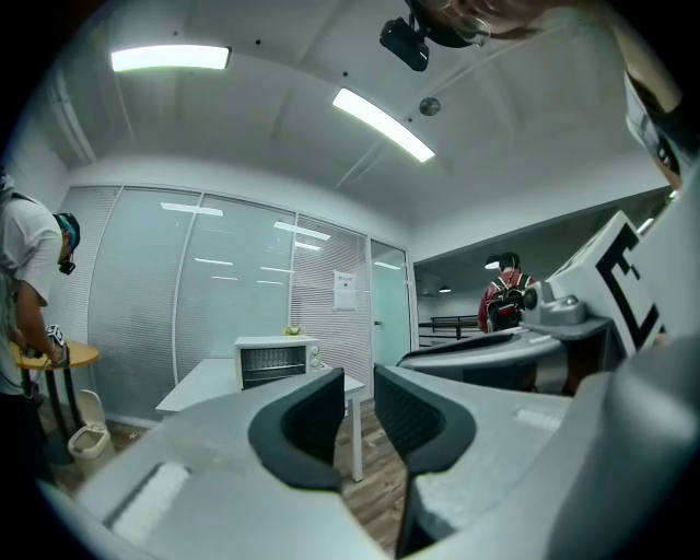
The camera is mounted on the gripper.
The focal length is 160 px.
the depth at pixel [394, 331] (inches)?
approximately 96.1 in
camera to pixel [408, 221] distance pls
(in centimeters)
approximately 307.4 cm
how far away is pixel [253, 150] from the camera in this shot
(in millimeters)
approximately 1636 mm
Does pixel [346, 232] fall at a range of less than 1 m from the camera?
no
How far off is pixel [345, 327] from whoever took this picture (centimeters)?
approximately 195.1 cm
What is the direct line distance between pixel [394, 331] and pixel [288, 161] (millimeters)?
approximately 2943 mm
